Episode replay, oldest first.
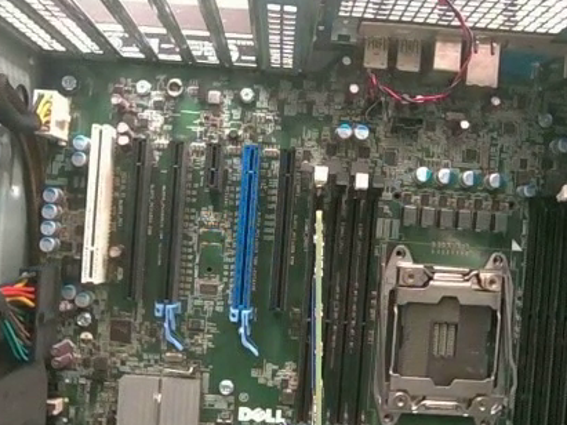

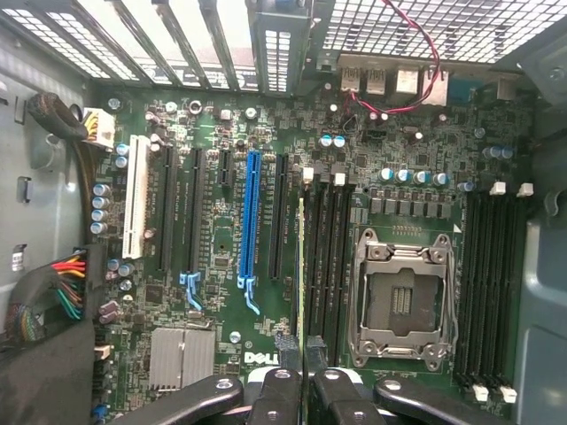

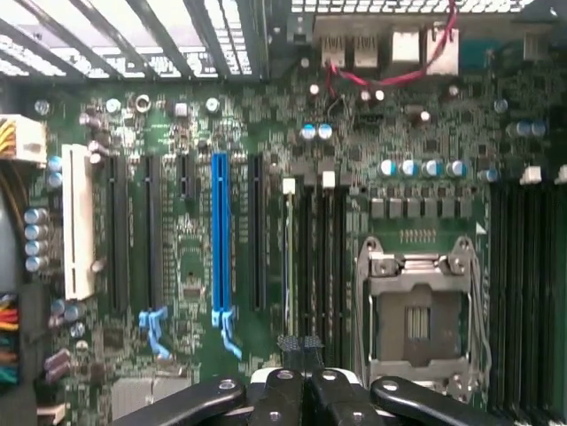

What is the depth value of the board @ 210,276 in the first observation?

roughly 12.0 inches

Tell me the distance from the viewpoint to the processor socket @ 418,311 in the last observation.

roughly 8.1 inches

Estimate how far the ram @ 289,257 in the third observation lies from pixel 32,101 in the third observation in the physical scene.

roughly 6.9 inches

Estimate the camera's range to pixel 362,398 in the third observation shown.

roughly 3.4 inches

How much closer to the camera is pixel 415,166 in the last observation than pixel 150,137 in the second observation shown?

1.5 inches

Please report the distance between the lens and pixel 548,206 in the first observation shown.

roughly 11.9 inches

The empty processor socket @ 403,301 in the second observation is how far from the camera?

roughly 10.0 inches

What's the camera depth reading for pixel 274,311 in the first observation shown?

roughly 11.8 inches

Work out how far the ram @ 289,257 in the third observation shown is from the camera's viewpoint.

roughly 8.0 inches

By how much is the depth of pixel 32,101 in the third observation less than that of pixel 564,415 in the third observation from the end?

3.9 inches

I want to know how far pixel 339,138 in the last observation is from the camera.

roughly 8.0 inches

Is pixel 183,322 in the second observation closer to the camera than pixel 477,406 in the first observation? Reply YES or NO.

YES

